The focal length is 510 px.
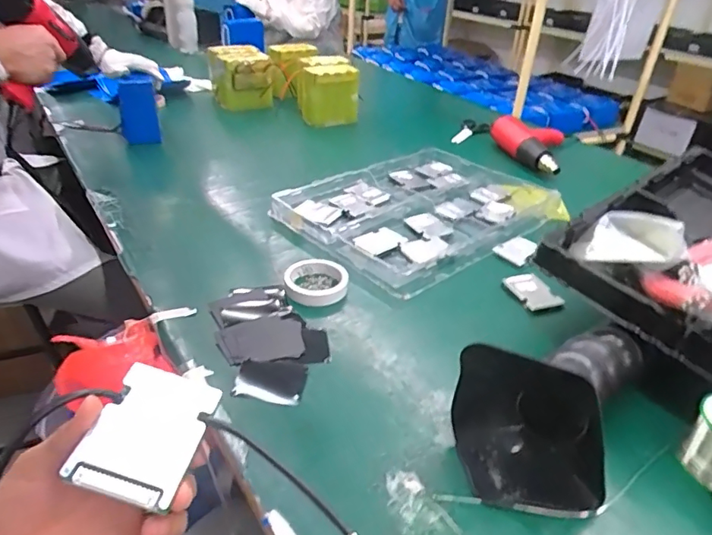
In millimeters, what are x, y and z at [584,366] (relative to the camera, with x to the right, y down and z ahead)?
(239, 103, 530)

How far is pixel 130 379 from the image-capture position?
321mm

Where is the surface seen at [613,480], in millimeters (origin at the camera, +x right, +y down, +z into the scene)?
(251, 208, 495)

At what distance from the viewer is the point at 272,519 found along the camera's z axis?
0.448 m

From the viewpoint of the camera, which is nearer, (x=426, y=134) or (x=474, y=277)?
(x=474, y=277)

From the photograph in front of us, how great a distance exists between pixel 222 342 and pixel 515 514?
0.383 metres

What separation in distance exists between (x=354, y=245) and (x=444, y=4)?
2.040 m

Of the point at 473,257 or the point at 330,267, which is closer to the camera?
the point at 330,267

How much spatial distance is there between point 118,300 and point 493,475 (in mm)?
743

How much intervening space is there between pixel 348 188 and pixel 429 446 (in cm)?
61.9

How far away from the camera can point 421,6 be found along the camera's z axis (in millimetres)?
2440

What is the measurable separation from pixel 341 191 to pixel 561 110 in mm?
1060

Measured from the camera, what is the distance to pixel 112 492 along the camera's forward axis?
0.896ft

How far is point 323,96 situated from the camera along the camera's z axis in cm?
134.2

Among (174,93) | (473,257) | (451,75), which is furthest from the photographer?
(451,75)

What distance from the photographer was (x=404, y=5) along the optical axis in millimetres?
2466

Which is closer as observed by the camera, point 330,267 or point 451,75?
point 330,267

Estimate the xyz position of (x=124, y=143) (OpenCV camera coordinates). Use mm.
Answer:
(-565, -303, 1241)

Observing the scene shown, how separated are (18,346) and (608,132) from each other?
1945 millimetres

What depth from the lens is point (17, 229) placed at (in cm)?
89.3

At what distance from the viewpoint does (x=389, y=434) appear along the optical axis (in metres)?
0.537

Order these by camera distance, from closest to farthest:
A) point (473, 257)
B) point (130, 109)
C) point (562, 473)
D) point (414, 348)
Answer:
point (562, 473)
point (414, 348)
point (473, 257)
point (130, 109)

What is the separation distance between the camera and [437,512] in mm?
463
